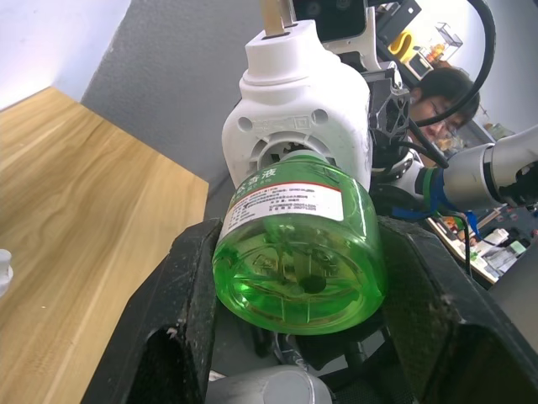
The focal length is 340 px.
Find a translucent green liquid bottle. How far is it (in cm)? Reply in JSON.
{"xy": [299, 268], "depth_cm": 8.0}
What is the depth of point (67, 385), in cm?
25.1
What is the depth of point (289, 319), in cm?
9.1
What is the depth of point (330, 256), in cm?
7.5
